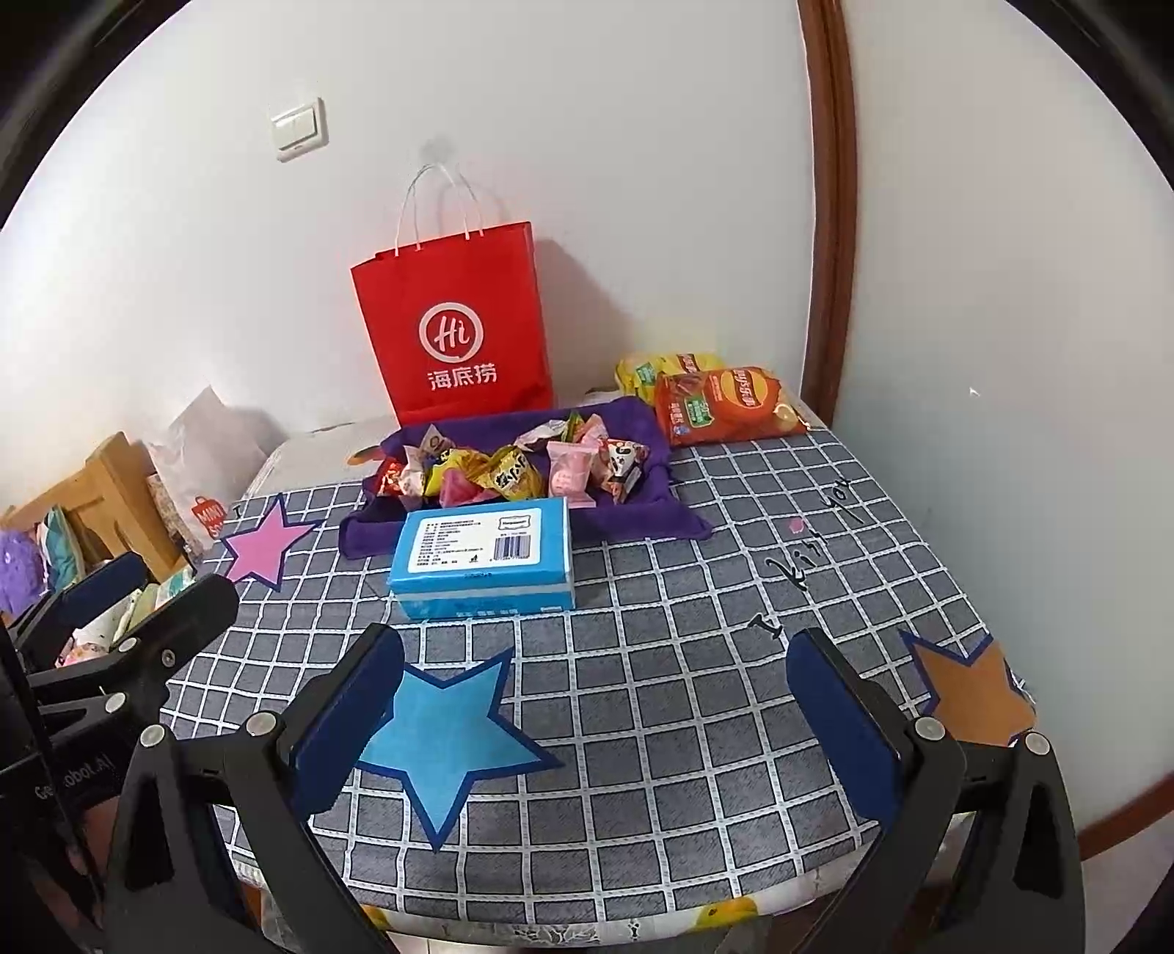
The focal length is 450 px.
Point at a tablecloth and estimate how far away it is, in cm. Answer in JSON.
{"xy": [698, 588], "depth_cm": 38.5}
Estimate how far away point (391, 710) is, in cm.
30.2
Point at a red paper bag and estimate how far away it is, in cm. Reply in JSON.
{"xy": [456, 331], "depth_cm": 52.2}
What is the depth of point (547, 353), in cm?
62.3
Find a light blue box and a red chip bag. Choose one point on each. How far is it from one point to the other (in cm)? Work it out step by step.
Light blue box: pixel (485, 558), depth ~ 35.5 cm
Red chip bag: pixel (723, 408), depth ~ 54.1 cm
Difference in the image plane ~ 29.7 cm
Depth difference = 54.1 - 35.5 = 18.6 cm
Straight-line distance = sqrt(difference in the image plane**2 + depth difference**2) = sqrt(29.7**2 + 18.6**2) = 35.0 cm
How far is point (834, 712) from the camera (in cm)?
8.2
